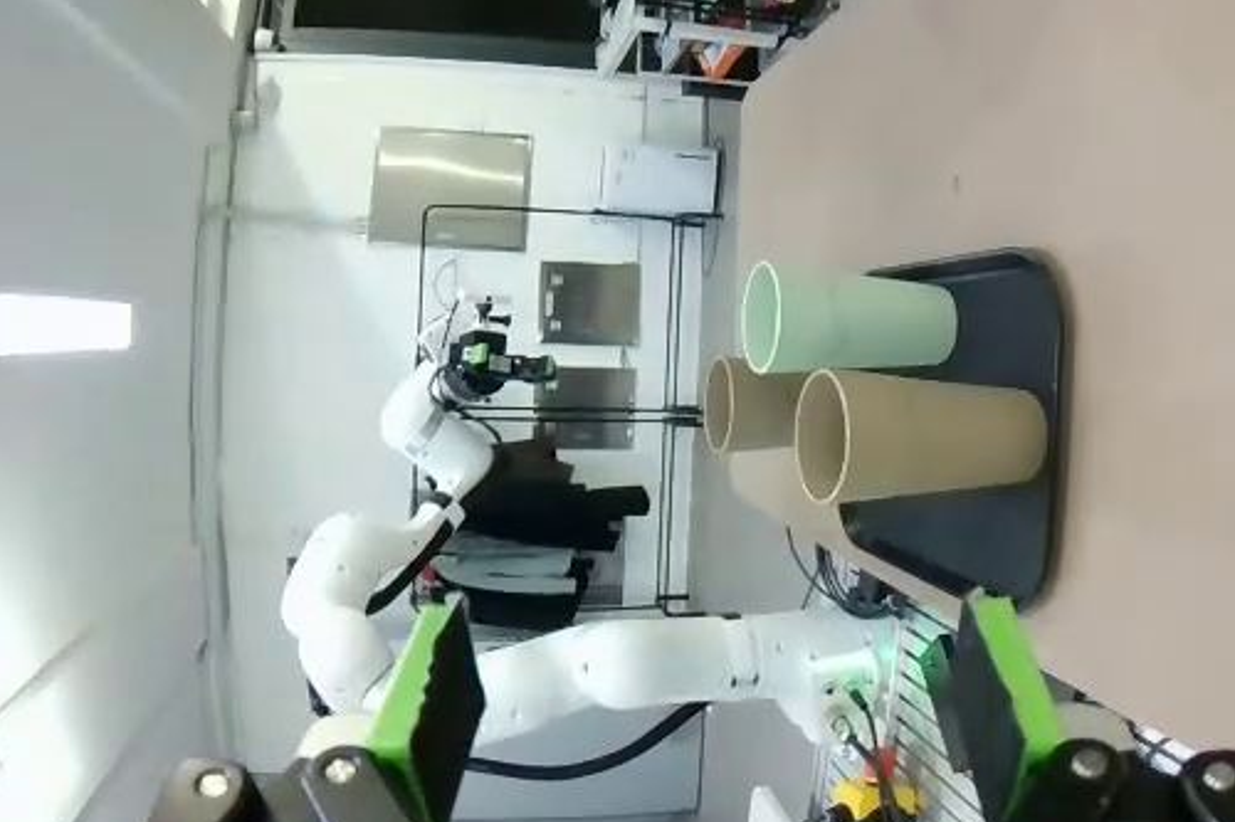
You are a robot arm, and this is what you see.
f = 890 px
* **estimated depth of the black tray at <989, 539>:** 63 centimeters
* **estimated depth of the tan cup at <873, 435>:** 52 centimeters
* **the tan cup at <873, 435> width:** 7 centimeters
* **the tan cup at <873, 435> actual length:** 17 centimeters
